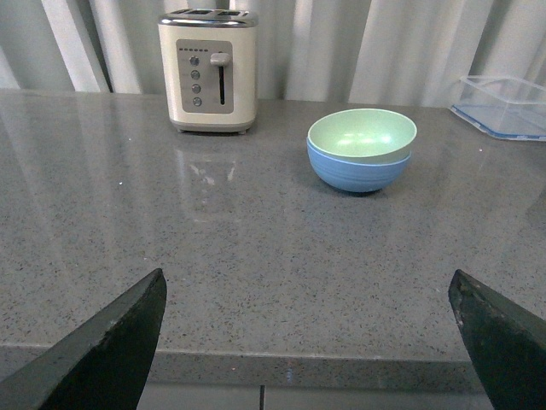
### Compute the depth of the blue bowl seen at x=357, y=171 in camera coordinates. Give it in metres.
I'd say 0.40 m.

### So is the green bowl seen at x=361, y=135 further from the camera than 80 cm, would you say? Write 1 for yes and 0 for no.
0

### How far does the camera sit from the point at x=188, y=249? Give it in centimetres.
It's about 34 cm away.

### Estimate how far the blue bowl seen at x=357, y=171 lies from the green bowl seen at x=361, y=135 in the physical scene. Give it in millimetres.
About 113 mm apart.

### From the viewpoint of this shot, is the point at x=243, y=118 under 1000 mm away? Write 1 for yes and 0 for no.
1

